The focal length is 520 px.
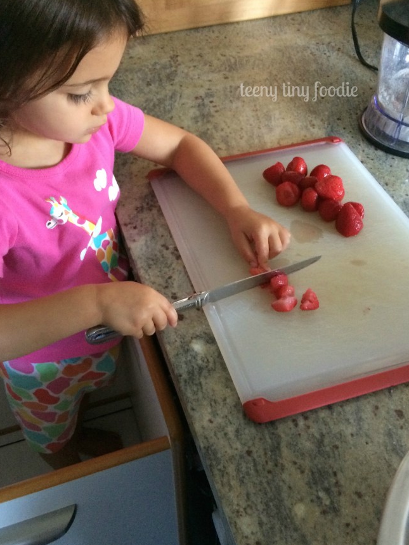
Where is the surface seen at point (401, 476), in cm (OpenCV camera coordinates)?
(15, 15, 38)

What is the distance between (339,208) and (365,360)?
0.24m

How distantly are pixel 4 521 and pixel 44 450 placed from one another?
306mm

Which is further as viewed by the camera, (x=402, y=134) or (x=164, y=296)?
(x=402, y=134)

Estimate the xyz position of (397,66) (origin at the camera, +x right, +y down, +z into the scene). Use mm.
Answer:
(326, -348, 885)

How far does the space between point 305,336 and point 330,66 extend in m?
0.67

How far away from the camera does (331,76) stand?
3.37ft

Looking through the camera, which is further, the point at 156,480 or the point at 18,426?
the point at 18,426

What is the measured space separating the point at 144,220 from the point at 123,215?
0.11ft

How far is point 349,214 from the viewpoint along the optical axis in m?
0.71

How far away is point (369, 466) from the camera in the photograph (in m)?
0.49

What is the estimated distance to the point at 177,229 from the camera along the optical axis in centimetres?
74

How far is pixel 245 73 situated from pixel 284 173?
1.15ft

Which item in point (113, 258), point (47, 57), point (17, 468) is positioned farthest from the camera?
point (17, 468)

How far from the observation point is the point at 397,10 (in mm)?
755

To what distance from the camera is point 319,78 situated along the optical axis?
1023mm

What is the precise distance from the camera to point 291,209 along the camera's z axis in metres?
0.76

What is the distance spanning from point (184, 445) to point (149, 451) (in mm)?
44

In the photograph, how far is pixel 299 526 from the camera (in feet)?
1.49

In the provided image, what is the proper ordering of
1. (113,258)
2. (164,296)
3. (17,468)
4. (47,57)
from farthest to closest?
(17,468) → (113,258) → (164,296) → (47,57)

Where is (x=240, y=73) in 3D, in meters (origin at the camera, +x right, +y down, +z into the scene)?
(0.07, -0.39, 1.03)

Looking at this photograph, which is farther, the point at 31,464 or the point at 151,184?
the point at 31,464

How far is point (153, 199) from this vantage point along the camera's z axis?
0.79m
